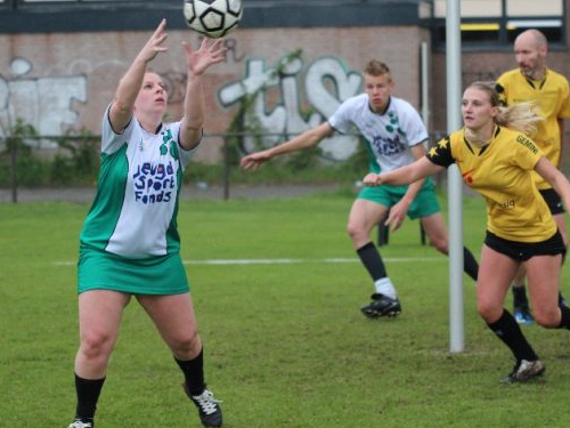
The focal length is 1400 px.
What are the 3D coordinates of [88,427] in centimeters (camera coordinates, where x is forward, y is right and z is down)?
(712, -100, 109)

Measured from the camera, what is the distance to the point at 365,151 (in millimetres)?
30101

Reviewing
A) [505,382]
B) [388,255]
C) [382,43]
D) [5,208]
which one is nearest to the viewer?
[505,382]

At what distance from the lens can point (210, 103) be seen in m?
34.5

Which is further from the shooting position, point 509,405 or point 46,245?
point 46,245

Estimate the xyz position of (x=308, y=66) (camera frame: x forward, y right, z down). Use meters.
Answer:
(34.20, 0.57, -3.60)

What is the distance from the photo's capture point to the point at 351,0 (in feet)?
113

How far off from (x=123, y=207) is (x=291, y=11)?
27.3 m

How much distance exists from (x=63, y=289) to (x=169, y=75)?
67.8ft

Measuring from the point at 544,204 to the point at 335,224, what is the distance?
45.5 feet

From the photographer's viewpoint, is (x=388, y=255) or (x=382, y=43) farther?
(x=382, y=43)

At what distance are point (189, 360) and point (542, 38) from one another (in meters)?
4.87

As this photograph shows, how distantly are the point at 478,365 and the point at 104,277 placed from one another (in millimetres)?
3260

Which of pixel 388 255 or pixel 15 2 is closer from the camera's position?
pixel 388 255

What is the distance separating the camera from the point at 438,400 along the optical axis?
8.24 metres

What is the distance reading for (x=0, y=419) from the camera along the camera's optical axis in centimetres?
780

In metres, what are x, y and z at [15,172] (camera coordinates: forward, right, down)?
(28.74, -5.54, -0.84)

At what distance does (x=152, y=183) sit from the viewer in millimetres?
7208

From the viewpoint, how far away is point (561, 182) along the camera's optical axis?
8356 millimetres

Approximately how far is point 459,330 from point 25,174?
20567 millimetres

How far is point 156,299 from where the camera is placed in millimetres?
7281

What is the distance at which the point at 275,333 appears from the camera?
36.3 ft

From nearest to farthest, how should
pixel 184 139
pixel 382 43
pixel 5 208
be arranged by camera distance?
1. pixel 184 139
2. pixel 5 208
3. pixel 382 43
